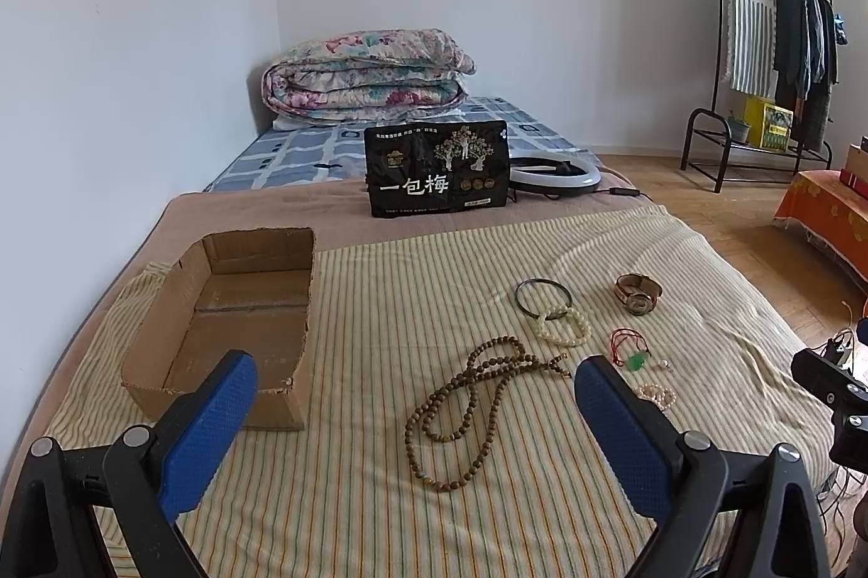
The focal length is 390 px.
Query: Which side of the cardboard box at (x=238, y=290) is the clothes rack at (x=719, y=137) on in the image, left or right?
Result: Right
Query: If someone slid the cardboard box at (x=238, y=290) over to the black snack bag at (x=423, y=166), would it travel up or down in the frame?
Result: Up
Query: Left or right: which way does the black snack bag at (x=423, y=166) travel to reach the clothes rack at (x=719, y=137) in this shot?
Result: Right
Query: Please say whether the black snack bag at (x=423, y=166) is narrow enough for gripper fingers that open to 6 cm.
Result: Nope
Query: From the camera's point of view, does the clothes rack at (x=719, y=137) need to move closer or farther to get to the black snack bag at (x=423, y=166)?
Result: Closer
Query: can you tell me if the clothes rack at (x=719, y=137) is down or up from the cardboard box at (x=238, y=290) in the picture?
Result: Up
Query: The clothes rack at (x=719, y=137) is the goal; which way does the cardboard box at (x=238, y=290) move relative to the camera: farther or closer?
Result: Farther
